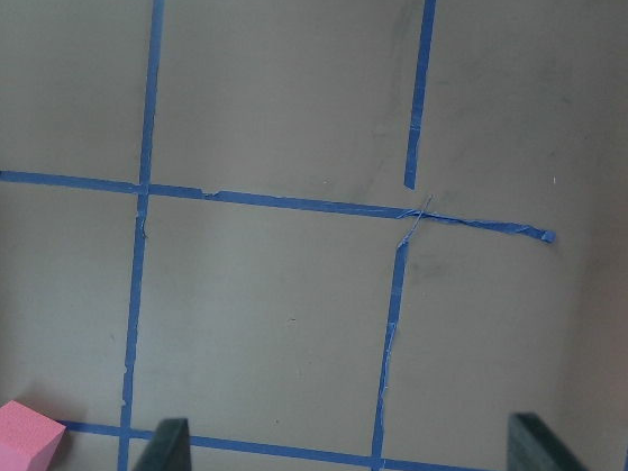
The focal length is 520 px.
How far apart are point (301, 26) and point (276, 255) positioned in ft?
0.67

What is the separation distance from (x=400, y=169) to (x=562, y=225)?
15.2cm

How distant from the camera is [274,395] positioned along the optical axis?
490 mm

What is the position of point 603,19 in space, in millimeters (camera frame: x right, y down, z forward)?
(249, -186, 453)

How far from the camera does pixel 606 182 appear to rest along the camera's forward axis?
1.521ft

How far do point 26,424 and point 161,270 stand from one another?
18.9cm

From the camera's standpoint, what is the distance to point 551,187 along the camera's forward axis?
46.6cm

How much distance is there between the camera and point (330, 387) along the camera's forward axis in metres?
0.49

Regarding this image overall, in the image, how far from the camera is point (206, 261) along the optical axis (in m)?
0.48

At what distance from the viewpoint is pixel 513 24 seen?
0.46 metres

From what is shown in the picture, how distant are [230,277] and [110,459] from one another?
216 mm

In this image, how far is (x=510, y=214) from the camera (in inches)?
18.46

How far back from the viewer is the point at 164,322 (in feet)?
1.60

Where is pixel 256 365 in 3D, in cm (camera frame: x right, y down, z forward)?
(-5.4, 12.3, 48.9)

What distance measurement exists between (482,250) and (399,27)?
210 mm

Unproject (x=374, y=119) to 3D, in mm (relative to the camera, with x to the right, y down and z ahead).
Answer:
(54, -103, 466)

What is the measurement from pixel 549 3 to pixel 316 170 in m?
0.25

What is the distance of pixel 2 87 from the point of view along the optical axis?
0.48 metres
